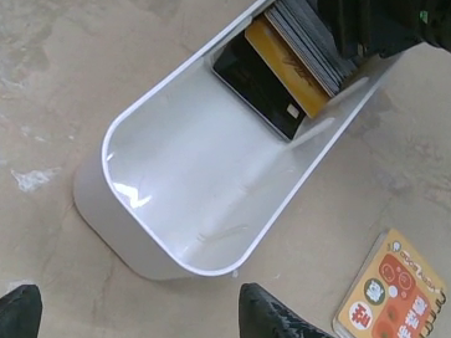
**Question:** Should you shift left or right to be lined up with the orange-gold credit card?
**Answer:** right

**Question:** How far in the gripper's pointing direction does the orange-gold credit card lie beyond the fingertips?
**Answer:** 0.252 m

